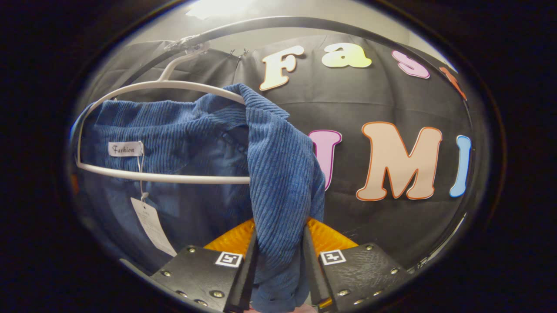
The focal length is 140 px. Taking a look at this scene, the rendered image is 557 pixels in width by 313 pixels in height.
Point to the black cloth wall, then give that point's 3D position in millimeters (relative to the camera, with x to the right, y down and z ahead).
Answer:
(304,113), at (102, -216, 529)

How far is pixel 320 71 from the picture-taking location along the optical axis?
0.495 metres

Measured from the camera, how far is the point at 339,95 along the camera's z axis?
1.484 feet

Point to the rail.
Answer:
(270,21)

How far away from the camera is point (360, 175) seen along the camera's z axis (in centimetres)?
41.5

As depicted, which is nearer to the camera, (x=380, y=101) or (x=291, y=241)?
(x=291, y=241)

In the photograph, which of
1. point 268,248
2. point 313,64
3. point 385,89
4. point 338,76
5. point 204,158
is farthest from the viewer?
point 313,64

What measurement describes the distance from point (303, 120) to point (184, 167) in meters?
0.499

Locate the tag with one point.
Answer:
[150, 226]

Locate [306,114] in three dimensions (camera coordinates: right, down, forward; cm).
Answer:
(10.7, -21.0, 52.6)

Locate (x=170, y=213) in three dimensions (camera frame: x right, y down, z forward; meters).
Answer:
(-0.107, 0.059, 0.095)

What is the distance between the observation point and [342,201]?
45.2cm

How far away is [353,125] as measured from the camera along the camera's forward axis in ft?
1.395

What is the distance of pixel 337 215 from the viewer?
459 millimetres

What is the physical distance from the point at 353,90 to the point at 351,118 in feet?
0.480

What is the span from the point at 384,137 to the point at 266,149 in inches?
17.00

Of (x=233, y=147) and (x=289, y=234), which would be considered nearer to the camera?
(x=289, y=234)

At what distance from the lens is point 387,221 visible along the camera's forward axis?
355mm

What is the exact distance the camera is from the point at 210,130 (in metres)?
0.118

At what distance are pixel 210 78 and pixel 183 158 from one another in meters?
0.914
